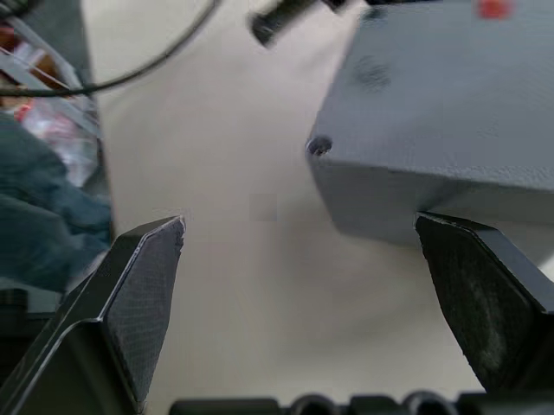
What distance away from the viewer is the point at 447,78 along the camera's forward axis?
0.321ft

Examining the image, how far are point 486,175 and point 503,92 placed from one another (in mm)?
27

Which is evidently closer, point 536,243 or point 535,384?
point 535,384

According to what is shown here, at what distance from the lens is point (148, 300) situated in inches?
2.89

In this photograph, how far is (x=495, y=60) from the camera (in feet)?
0.315

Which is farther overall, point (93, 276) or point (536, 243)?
point (536, 243)

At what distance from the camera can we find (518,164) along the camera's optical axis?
0.260 ft

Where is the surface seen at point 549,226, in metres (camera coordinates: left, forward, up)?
(-0.072, 0.089, -0.006)

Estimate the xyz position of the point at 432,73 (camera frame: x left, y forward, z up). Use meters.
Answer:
(-0.047, 0.101, 0.040)

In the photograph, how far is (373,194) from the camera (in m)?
0.106

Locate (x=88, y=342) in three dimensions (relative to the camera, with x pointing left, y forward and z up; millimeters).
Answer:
(32, 57, -23)

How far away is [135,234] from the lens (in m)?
0.080

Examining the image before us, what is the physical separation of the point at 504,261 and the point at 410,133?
1.65 inches

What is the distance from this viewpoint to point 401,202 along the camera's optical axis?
4.04 inches

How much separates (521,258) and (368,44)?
0.262 feet

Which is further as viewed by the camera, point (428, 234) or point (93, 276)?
point (428, 234)

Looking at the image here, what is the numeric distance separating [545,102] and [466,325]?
6.0cm

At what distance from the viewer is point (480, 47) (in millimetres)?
100

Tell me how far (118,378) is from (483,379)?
0.245 feet

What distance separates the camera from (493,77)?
0.093 meters
